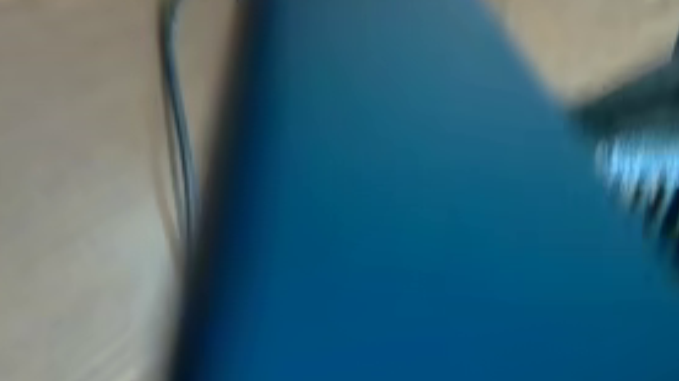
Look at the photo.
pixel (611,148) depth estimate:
6.4 in
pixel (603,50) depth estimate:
34.1 in
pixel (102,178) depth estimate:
11.9 in
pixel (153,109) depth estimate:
12.8 in
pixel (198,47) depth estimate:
13.7 in
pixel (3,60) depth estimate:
9.8 in
